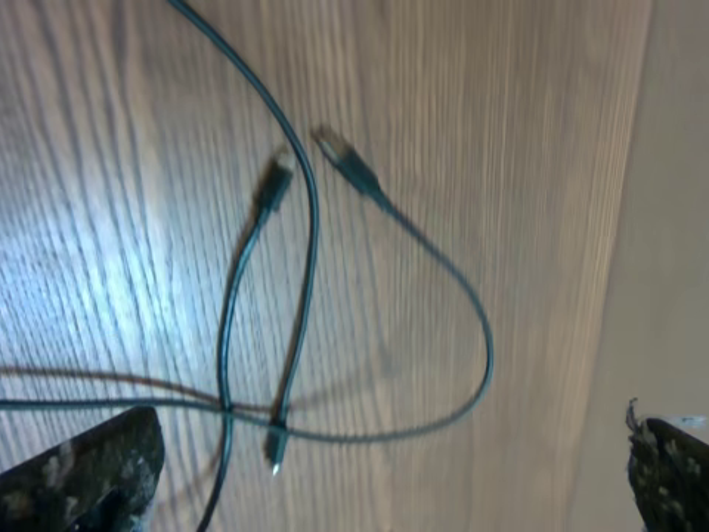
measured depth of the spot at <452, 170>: 12.1 inches.
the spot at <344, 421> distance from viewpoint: 12.7 inches.
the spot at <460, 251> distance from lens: 13.1 inches.
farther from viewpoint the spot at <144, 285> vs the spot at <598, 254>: The spot at <598, 254>.
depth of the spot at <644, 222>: 15.7 inches.
